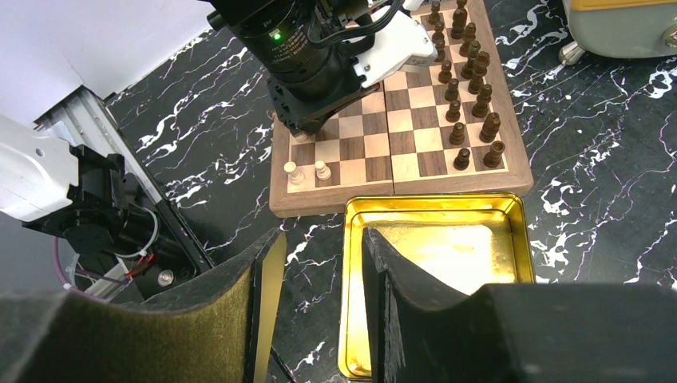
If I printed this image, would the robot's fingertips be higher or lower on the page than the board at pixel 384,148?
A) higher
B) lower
B)
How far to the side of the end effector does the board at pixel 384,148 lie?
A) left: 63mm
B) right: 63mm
B)
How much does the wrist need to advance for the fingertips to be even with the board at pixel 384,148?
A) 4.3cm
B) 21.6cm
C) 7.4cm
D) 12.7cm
B)
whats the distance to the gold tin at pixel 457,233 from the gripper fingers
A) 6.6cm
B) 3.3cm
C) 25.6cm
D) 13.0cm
C)
